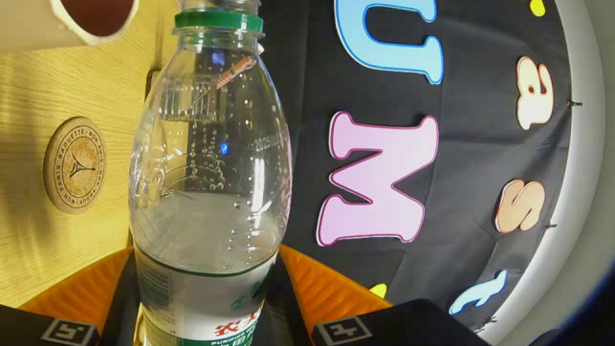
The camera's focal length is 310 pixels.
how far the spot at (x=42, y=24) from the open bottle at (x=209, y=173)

approximately 7.7cm

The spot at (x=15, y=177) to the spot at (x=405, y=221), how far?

approximately 78.3cm

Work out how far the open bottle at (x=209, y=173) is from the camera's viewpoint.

approximately 9.1cm

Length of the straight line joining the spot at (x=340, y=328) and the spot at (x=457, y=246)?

approximately 90.5cm

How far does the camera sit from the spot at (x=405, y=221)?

approximately 77.3cm

